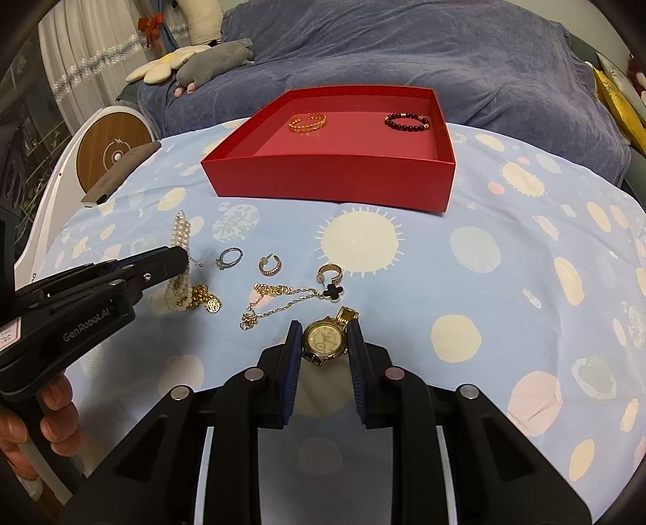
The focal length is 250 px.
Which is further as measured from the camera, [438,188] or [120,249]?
[120,249]

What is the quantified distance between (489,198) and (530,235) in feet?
0.185

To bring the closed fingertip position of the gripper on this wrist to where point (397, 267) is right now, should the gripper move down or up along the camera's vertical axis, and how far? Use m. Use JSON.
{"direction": "up", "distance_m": 0.033}

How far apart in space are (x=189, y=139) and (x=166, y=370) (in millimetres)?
446

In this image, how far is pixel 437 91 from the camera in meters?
0.557

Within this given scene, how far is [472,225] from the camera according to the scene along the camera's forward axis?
0.610 ft

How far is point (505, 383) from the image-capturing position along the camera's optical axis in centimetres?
11.0

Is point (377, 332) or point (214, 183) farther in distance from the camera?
point (214, 183)

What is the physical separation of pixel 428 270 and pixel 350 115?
296 millimetres

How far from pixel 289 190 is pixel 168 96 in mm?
1229

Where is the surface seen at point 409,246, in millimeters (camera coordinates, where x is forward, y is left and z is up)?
(183, -66, 12)

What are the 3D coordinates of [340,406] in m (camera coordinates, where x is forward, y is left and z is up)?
(0.123, -0.010, -0.081)

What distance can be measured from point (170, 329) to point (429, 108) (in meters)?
0.427

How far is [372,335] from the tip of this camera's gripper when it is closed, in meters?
0.035

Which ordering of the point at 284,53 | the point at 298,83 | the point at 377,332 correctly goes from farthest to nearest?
the point at 284,53 > the point at 298,83 > the point at 377,332

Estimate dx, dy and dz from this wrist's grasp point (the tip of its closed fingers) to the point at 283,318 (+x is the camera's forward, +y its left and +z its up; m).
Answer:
(0.033, 0.028, -0.001)

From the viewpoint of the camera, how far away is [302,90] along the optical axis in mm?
342

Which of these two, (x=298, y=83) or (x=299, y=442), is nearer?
(x=299, y=442)

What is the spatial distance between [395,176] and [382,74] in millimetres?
673

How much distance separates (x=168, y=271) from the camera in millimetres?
132

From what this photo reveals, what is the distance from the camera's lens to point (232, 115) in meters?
0.811

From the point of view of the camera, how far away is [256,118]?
29.4cm

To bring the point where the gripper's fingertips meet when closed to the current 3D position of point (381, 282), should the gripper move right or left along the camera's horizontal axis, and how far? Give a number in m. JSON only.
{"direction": "right", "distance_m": 0.039}

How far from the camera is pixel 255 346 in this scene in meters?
0.152

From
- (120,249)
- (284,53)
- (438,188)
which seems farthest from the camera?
(284,53)

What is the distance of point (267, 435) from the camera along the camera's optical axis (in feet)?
0.381

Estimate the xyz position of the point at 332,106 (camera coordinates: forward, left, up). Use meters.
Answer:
(0.354, -0.016, 0.256)
